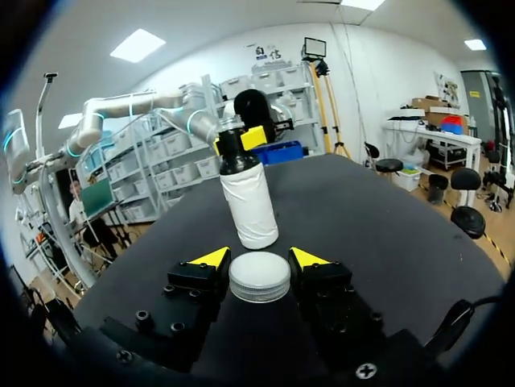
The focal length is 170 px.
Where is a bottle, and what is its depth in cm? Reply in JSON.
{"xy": [242, 169], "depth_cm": 21.1}
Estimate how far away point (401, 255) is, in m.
0.145
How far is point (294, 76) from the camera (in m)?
1.536
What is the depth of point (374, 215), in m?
0.242
